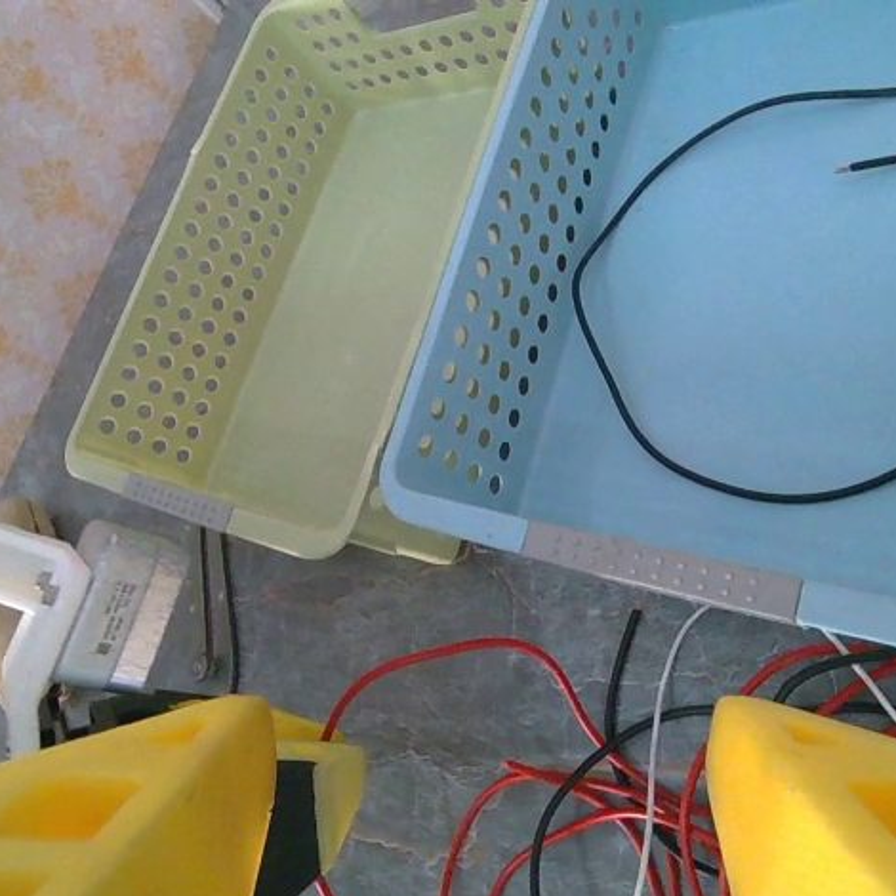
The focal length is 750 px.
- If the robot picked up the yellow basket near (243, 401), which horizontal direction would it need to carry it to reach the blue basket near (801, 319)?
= right
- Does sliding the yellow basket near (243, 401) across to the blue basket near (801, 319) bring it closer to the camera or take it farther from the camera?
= closer
